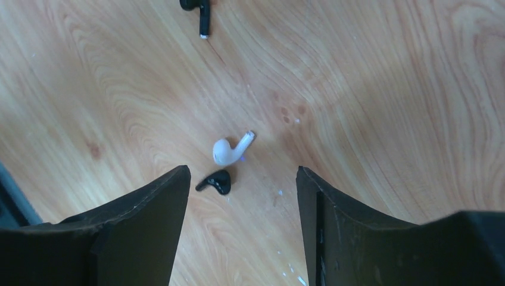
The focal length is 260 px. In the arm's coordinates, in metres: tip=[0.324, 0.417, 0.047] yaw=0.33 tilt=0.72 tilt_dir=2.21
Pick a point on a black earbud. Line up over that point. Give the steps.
Black earbud: pixel (215, 181)
Going straight down, the gripper lands at: (252, 159)
Error right in the picture ≈ -0.025 m
Error up in the picture ≈ -0.015 m
Picture right, in the arm's axes = (cos(yaw), sin(yaw)) = (cos(0.33), sin(0.33)) = (0.946, 0.324)
Picture up, in the arm's axes = (-sin(yaw), cos(yaw)) = (-0.324, 0.946)
Move = error right · picture right + error up · picture up = -0.025 · (0.946, 0.324) + (-0.015) · (-0.324, 0.946) = (-0.019, -0.022) m
Goal = tip + move = (0.324, 0.417) + (-0.019, -0.022) = (0.305, 0.395) m
Length of the move = √((-0.019)² + (-0.022)²) = 0.029 m
Lined up before the move (within 0.02 m)? 0.029 ≥ 0.02, so no
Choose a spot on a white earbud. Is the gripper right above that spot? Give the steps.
White earbud: pixel (224, 155)
Going straight down, the gripper lands at: (252, 159)
Error right in the picture ≈ -0.018 m
Error up in the picture ≈ 0.004 m
Picture right, in the arm's axes = (cos(yaw), sin(yaw)) = (cos(0.33), sin(0.33)) = (0.946, 0.324)
Picture up, in the arm's axes = (-sin(yaw), cos(yaw)) = (-0.324, 0.946)
Move = error right · picture right + error up · picture up = -0.018 · (0.946, 0.324) + 0.004 · (-0.324, 0.946) = (-0.018, -0.002) m
Goal = tip + move = (0.324, 0.417) + (-0.018, -0.002) = (0.306, 0.415) m
Length of the move = √((-0.018)² + (-0.002)²) = 0.018 m
Lined up (within 0.02 m)? 0.018 < 0.02, so yes
